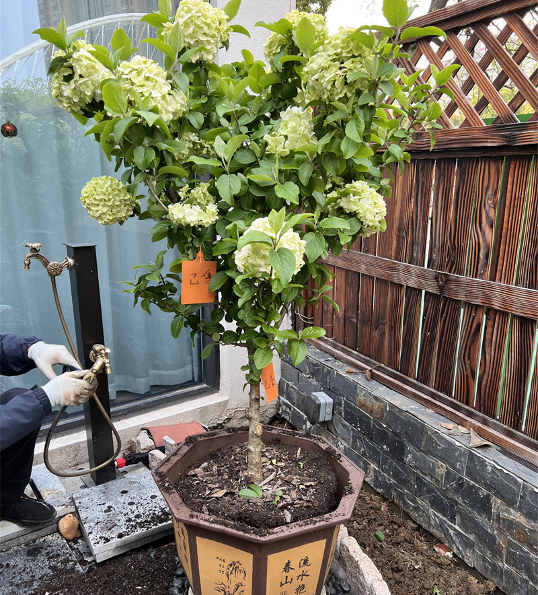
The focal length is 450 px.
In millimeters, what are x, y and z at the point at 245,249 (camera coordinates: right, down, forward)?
(-52, -108, 1007)

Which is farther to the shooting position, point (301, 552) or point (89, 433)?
point (89, 433)

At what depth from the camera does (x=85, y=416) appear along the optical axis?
2080 millimetres

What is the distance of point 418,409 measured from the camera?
6.75 feet

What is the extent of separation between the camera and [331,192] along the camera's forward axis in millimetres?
1239

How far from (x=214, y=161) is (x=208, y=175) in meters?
1.44

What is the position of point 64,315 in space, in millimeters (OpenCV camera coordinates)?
(-1080, 94, 2373)

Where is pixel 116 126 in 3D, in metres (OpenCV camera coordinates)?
(-0.31, -0.35, 0.93)

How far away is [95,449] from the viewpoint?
6.73 ft

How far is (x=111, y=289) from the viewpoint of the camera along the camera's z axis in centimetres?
247

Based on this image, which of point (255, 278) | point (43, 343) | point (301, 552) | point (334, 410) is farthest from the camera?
point (334, 410)

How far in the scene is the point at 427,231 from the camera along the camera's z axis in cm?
206

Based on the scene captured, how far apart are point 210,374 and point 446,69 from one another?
6.78ft

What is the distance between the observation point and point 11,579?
1.70 meters

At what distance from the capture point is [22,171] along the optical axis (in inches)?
84.8

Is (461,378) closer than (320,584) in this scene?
No

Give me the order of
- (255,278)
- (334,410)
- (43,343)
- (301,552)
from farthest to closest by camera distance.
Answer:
(334,410), (43,343), (301,552), (255,278)

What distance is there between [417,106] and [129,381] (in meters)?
2.06

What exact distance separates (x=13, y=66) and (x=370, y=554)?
2661mm

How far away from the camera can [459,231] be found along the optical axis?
1.91 metres

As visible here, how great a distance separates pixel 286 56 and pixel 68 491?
2097mm

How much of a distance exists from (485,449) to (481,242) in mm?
822

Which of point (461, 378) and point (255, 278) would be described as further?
point (461, 378)
